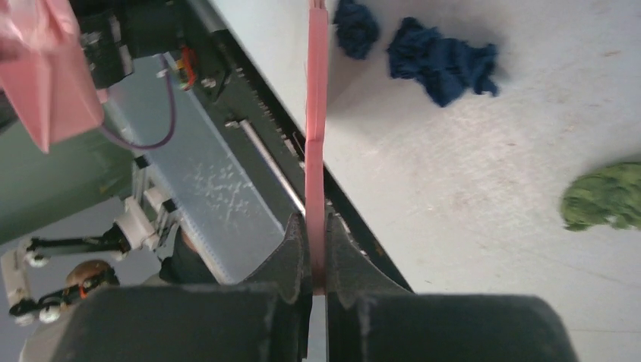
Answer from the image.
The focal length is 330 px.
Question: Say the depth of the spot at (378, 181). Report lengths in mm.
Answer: The camera is 286 mm from the spot at (378, 181).

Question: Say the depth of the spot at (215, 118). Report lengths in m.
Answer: Roughly 0.434 m.

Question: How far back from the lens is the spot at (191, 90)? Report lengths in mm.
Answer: Roughly 447 mm.

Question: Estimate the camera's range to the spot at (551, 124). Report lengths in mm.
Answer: Around 176 mm.

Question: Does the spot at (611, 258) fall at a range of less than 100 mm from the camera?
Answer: no

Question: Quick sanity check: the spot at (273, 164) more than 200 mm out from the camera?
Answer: yes

